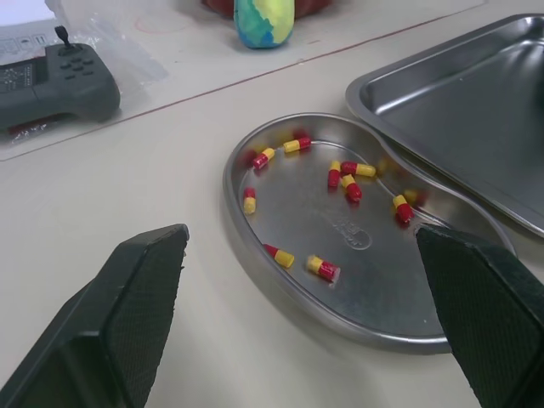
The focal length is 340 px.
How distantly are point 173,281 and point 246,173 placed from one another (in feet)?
0.470

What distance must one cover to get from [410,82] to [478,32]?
0.368 feet

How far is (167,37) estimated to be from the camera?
405 millimetres

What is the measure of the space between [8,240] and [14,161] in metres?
0.089

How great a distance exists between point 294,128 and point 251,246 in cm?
11.5

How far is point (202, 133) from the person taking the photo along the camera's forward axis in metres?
0.264

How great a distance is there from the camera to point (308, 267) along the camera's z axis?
17.8 cm

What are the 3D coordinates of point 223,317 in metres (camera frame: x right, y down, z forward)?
(-0.024, 0.053, 0.158)

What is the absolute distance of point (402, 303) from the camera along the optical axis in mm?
163

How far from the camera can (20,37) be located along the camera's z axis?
306mm

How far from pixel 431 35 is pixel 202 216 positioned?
1.151ft

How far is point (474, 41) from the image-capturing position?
326 millimetres

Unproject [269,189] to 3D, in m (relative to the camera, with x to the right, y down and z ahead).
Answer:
(-0.003, -0.011, 0.222)

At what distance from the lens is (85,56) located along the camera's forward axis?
278mm

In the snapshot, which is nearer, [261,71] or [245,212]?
[245,212]

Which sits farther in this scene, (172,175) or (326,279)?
(172,175)

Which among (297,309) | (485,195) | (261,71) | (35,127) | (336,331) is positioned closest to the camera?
(336,331)

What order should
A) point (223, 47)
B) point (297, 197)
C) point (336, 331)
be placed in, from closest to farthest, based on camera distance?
point (336, 331) < point (297, 197) < point (223, 47)

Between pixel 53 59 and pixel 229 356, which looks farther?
pixel 53 59

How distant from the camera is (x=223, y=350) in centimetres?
14.7

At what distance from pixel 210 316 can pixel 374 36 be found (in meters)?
0.369

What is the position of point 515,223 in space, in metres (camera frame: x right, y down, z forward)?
(0.132, 0.009, 0.180)

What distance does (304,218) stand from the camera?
0.677 feet
